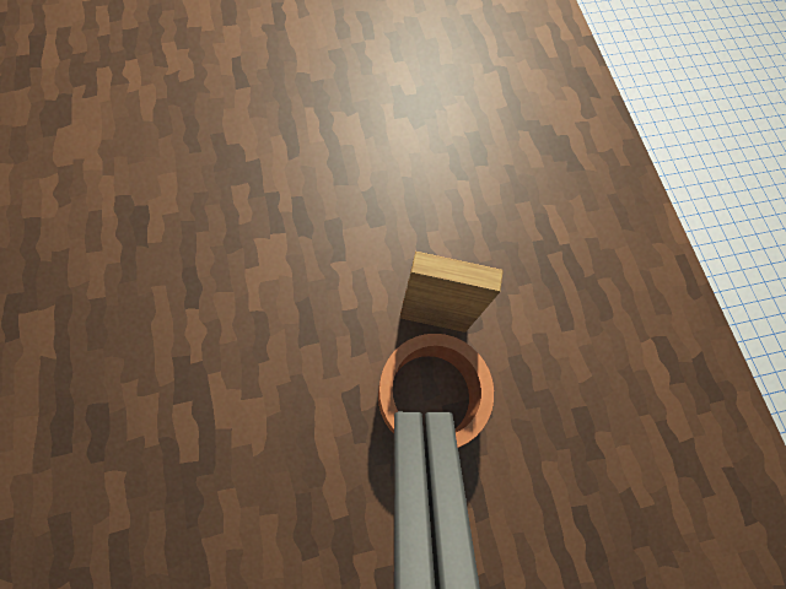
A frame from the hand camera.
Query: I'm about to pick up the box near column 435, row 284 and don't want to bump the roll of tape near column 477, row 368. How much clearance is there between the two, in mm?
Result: 20mm
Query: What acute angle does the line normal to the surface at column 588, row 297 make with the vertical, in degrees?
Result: 0°
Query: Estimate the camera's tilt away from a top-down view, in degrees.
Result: 19°
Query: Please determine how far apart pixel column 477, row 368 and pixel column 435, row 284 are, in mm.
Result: 94mm
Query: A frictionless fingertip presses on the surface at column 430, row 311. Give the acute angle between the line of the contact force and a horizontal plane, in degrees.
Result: 0°
